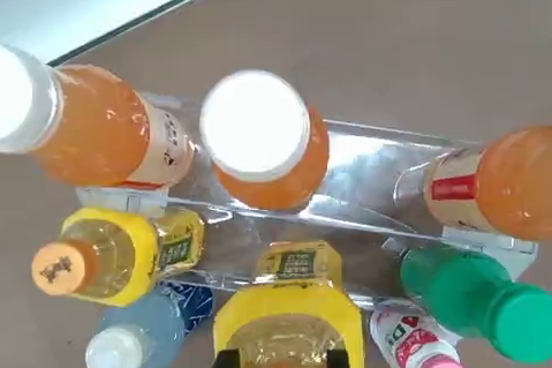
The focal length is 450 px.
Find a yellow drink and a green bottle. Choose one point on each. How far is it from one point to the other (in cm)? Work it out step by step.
Yellow drink: at (287, 325), depth ~ 16.8 cm
Green bottle: at (482, 301), depth ~ 27.8 cm
Gap in the image plane ~ 11.7 cm
Depth gap = 27.8 - 16.8 = 11.0 cm
Total distance = sqrt(gap in the image plane**2 + depth gap**2) = sqrt(11.7**2 + 11.0**2) = 16.1 cm
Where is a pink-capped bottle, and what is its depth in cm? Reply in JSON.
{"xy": [424, 354], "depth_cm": 37.2}
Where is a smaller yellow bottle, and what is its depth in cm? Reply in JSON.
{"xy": [113, 255], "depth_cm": 25.7}
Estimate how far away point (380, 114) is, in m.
0.54
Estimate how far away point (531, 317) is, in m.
0.25
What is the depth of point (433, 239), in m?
0.35
